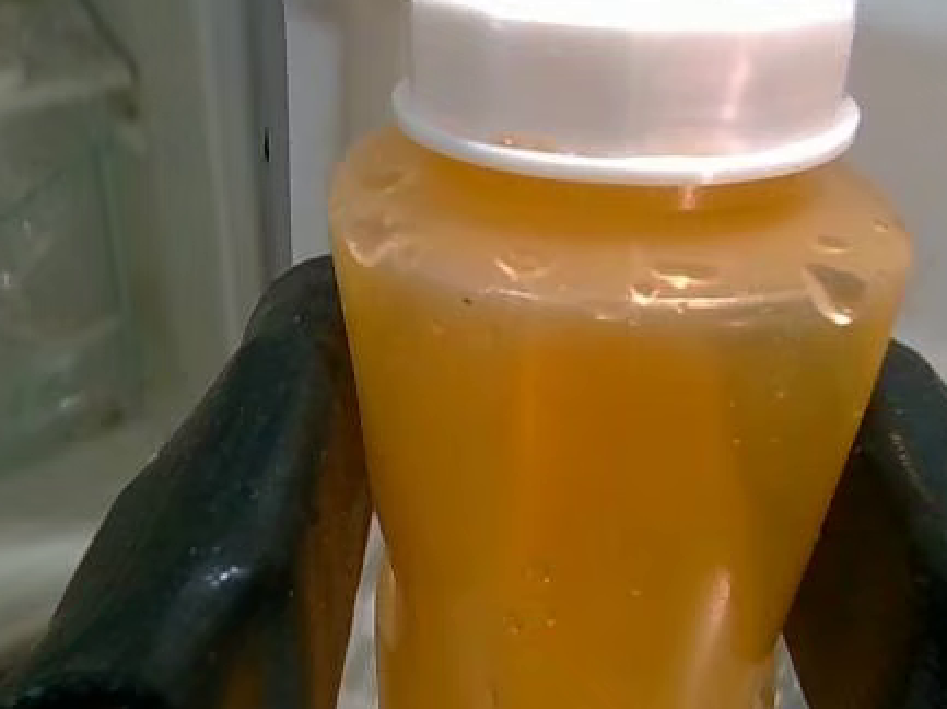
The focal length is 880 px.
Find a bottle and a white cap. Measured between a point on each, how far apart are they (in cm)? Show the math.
Bottle: at (620, 268), depth ≈ 5.8 cm
White cap: at (624, 60), depth ≈ 5.8 cm
Difference across the image ≈ 1.4 cm
Depth difference = 5.8 - 5.8 = 0.0 cm
Distance = √(difference across the image² + depth difference²) = √(1.4² + 0.0²) = 1.4 cm
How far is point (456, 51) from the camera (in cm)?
6.3
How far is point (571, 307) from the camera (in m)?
0.057
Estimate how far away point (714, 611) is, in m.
0.069
